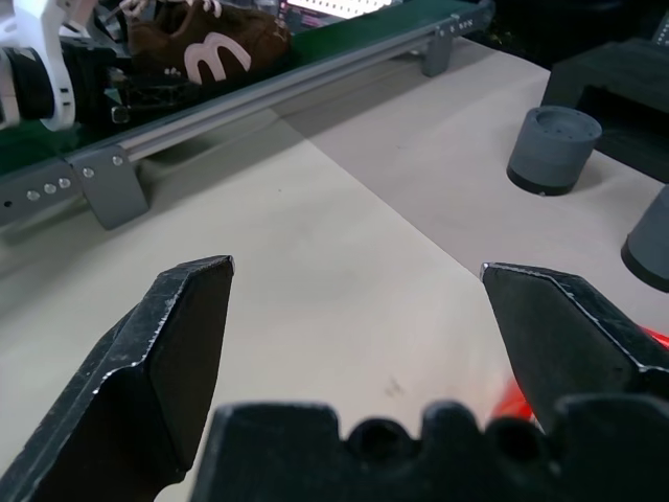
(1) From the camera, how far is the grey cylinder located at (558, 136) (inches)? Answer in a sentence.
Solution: The grey cylinder located at (558, 136) lies at roughly 14.2 inches from the camera.
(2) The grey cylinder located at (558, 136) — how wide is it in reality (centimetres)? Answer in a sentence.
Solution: A grasp on the grey cylinder located at (558, 136) requires a jaw opening of about 6.3 centimetres.
